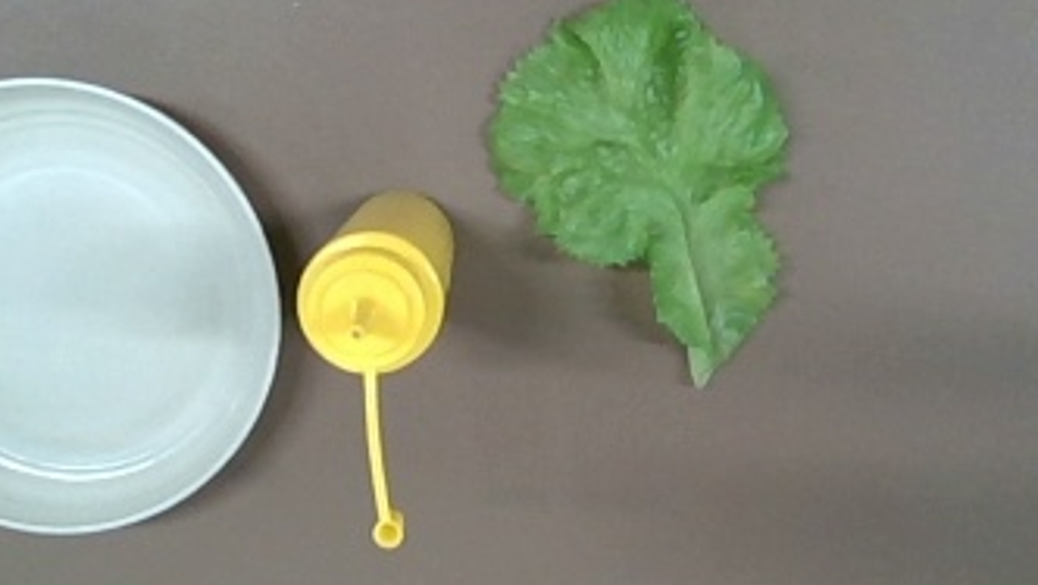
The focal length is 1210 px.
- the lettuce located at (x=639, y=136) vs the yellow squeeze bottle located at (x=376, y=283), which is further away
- the lettuce
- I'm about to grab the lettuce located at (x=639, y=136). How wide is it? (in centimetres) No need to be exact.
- 14 centimetres
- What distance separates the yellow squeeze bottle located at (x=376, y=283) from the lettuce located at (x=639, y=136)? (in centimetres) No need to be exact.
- 17 centimetres
